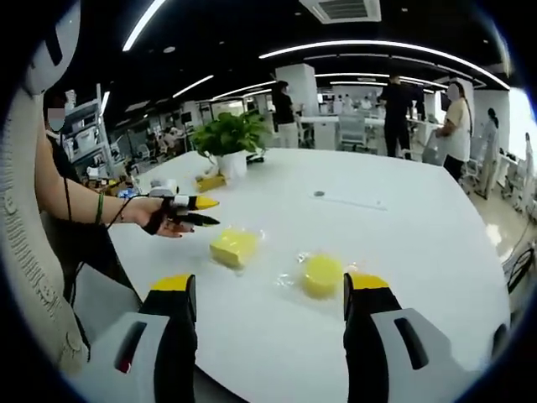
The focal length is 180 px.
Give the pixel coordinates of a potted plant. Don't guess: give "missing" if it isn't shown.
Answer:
(231, 138)
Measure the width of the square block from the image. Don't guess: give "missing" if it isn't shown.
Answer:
Around 3.6 inches
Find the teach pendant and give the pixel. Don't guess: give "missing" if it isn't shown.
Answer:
missing
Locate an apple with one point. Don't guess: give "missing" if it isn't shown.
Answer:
missing
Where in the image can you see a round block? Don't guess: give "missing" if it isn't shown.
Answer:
(321, 275)
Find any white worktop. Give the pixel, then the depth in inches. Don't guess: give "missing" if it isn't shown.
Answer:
(403, 219), 16.1 inches
